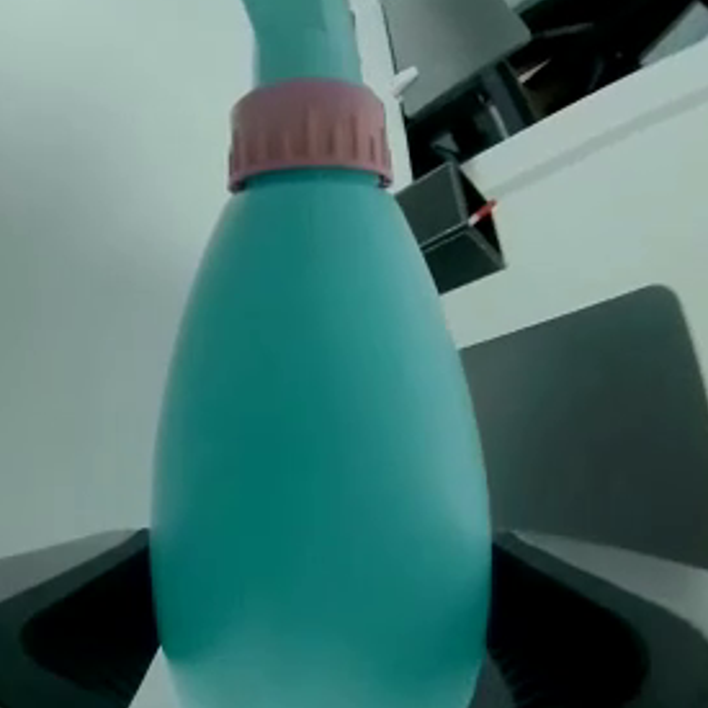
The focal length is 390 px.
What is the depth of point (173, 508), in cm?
7.5
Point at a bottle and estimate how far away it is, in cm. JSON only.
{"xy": [317, 505], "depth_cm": 6.6}
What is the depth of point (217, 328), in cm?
7.7
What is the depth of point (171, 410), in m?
0.079
